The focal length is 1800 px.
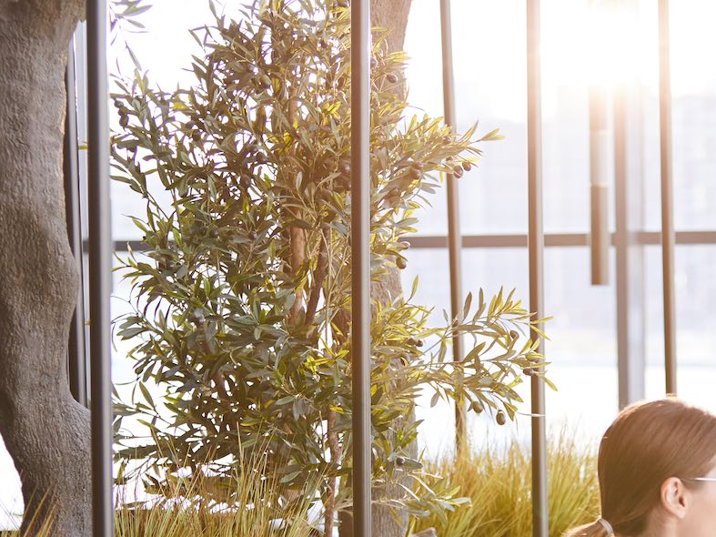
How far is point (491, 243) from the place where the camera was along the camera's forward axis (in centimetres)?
873

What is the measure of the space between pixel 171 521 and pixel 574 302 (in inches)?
211

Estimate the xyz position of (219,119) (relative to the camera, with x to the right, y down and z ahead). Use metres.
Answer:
(-0.34, -0.37, 4.55)

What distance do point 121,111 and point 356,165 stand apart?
0.81 meters

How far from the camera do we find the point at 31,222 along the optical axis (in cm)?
339

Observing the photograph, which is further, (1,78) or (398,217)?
(398,217)

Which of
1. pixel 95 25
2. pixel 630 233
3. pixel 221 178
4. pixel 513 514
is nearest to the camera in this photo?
pixel 95 25

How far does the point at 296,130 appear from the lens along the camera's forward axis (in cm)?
452

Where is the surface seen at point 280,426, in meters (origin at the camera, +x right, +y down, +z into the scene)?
(-0.19, 0.38, 4.41)

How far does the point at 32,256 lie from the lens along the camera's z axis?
3.40 m

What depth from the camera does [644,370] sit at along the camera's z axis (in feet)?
28.9

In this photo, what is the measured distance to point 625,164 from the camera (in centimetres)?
624

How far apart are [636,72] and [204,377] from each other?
3.17 metres

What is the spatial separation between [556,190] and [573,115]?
0.41 metres

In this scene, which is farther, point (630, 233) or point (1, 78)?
point (630, 233)

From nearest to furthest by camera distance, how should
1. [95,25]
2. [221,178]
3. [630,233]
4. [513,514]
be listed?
[95,25]
[221,178]
[513,514]
[630,233]

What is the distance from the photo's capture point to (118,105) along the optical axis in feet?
14.9

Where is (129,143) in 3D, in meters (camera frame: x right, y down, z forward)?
(-0.55, -0.30, 4.51)

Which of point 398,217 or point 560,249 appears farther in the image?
point 560,249

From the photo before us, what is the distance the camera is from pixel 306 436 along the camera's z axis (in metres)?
4.41

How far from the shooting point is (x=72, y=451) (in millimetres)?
3475

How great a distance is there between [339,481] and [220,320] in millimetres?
500

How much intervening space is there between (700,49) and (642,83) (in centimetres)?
33
